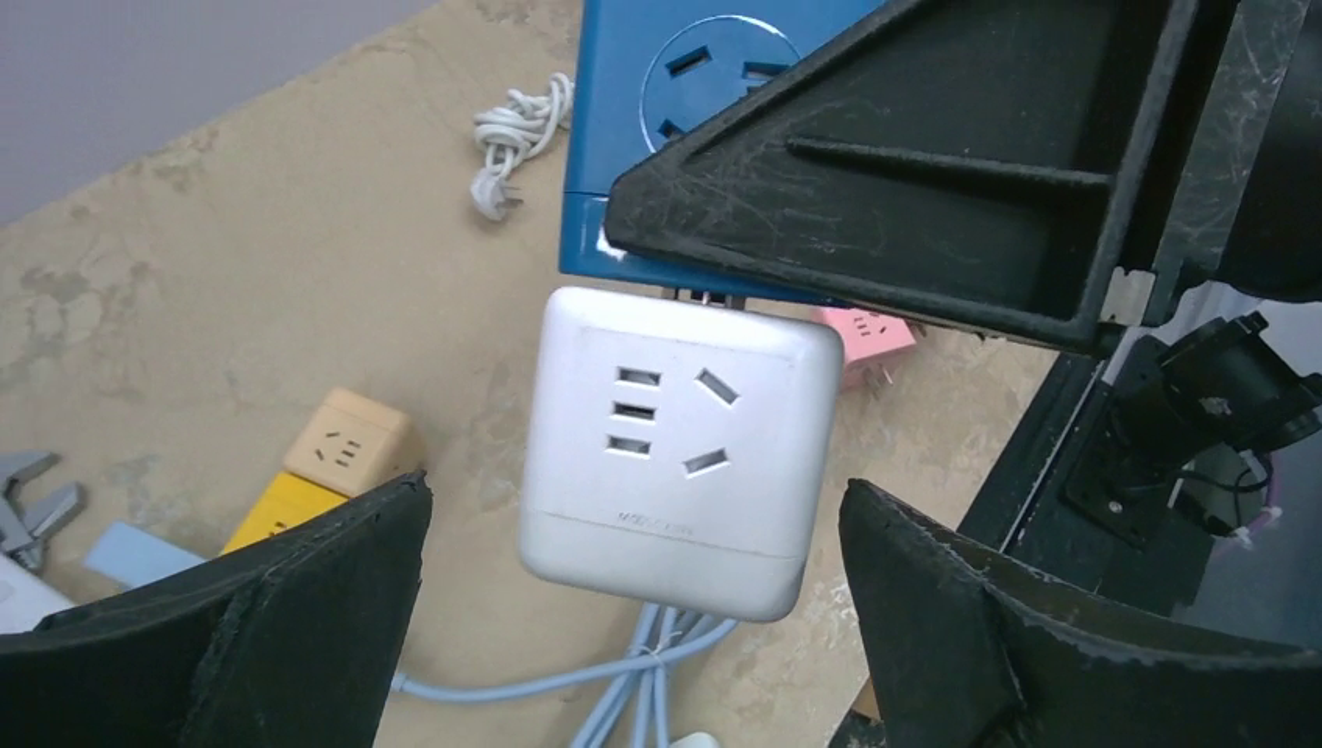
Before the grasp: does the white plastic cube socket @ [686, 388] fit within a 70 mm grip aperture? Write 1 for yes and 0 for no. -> 1
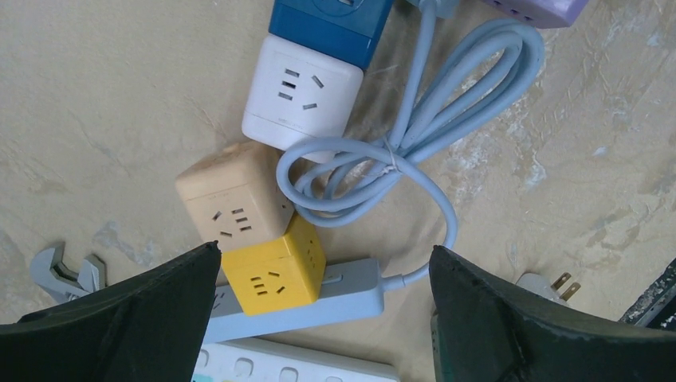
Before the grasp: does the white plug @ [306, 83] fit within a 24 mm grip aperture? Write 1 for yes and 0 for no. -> 0
